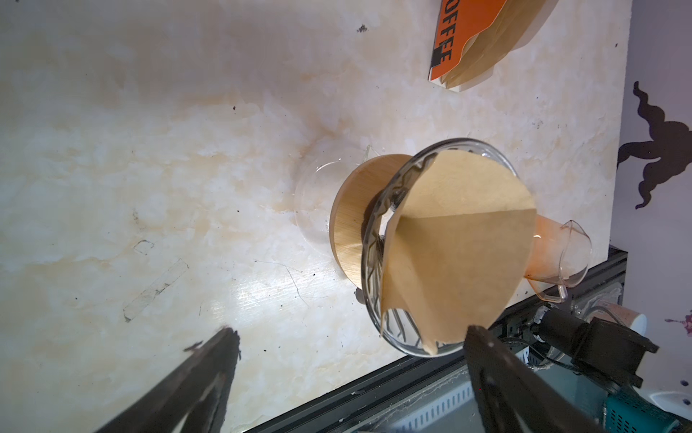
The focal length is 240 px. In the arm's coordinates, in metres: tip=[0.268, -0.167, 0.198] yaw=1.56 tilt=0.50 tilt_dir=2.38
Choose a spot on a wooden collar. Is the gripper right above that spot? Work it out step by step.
Wooden collar: pixel (351, 217)
Spot straight below the gripper: (287, 236)
Gap right in the picture ≈ 0.030 m
Gap up in the picture ≈ 0.035 m
Picture right, in the arm's axes = (cos(yaw), sin(yaw)) = (cos(1.56), sin(1.56)) = (0.011, 1.000)
Picture up, in the arm's axes = (-sin(yaw), cos(yaw)) = (-1.000, 0.011)
Move = gap right × picture right + gap up × picture up = 0.030 × (0.011, 1.000) + 0.035 × (-1.000, 0.011) = (-0.035, 0.030) m
Goal = tip + move = (0.268, -0.167) + (-0.035, 0.030) = (0.233, -0.137) m
Length of the move = √((-0.035)² + 0.030²) = 0.046 m
Lined up (within 0.02 m)? 0.046 ≥ 0.02, so no
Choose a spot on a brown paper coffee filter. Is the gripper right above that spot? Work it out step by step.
Brown paper coffee filter: pixel (456, 246)
Spot straight below the gripper: (287, 236)
Gap right in the picture ≈ 0.093 m
Gap up in the picture ≈ 0.018 m (as if seen from straight overhead; perspective puts the point's pixel below the landing spot)
Picture right, in the arm's axes = (cos(yaw), sin(yaw)) = (cos(1.56), sin(1.56)) = (0.011, 1.000)
Picture up, in the arm's axes = (-sin(yaw), cos(yaw)) = (-1.000, 0.011)
Move = gap right × picture right + gap up × picture up = 0.093 × (0.011, 1.000) + 0.018 × (-1.000, 0.011) = (-0.017, 0.093) m
Goal = tip + move = (0.268, -0.167) + (-0.017, 0.093) = (0.251, -0.074) m
Length of the move = √((-0.017)² + 0.093²) = 0.095 m
Lined up (within 0.02 m)? 0.095 ≥ 0.02, so no
